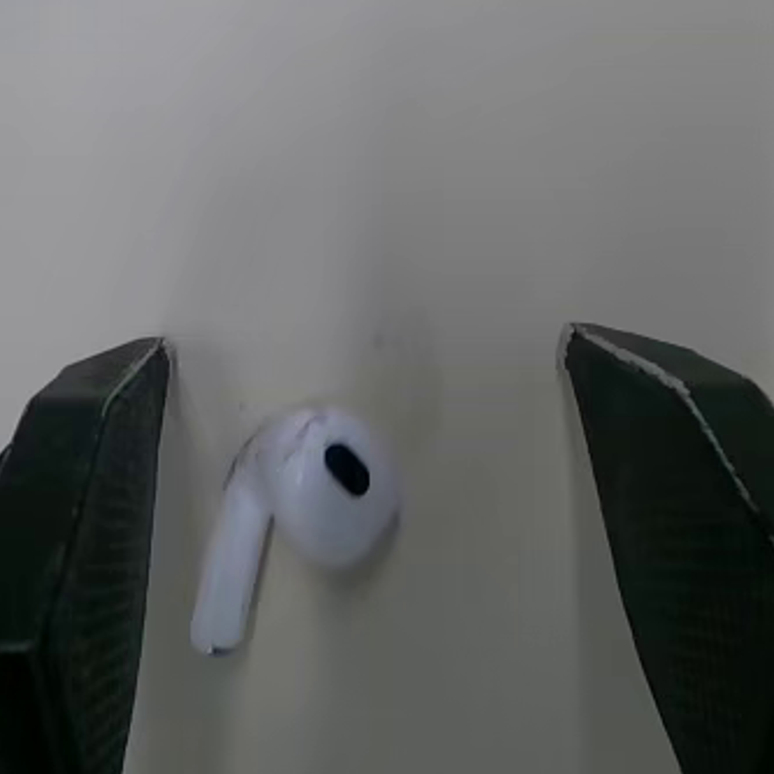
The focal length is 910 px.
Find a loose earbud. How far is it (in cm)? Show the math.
Position in the image: (303, 512)
Edge pixels: (202, 569), (381, 444)
Apparent size = sqrt((381 - 202)^2 + (569 - 444)^2) = 218 px
True size ≈ 2.4 cm
Distance = focal length * true size / apparent size = 910 * 2.4 / 218 = 10.0 cm
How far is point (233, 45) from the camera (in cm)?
10.5
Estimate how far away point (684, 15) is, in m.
0.10
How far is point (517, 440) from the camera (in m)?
0.10
